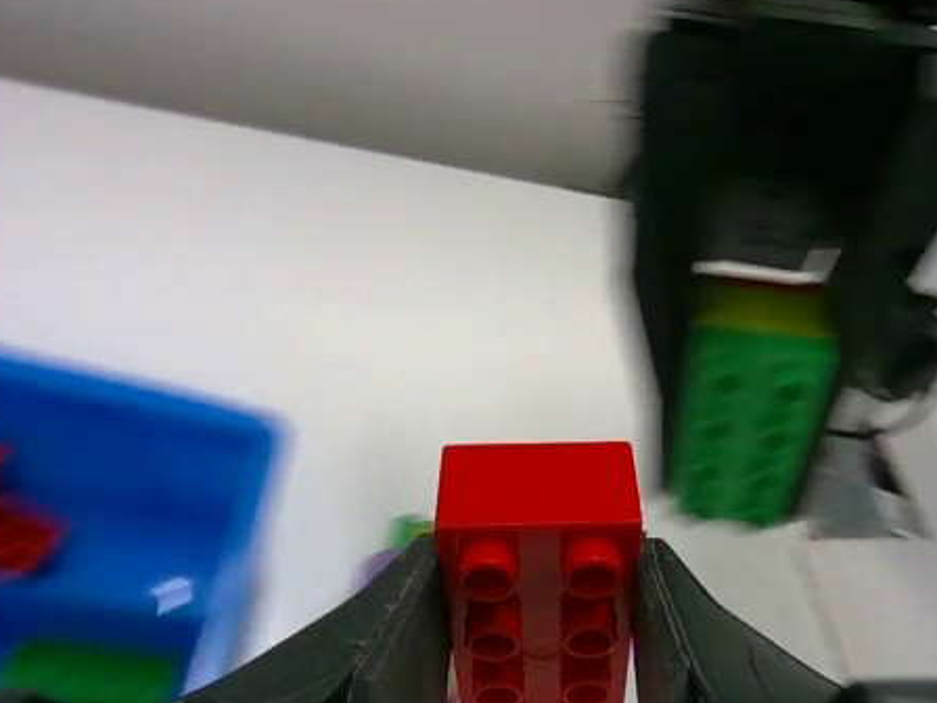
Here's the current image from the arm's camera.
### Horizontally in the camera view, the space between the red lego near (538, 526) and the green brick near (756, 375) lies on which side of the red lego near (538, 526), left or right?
right

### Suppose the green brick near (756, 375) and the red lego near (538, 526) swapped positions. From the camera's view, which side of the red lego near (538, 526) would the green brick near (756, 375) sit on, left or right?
left

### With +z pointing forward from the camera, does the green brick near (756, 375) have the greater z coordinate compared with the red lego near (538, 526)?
yes

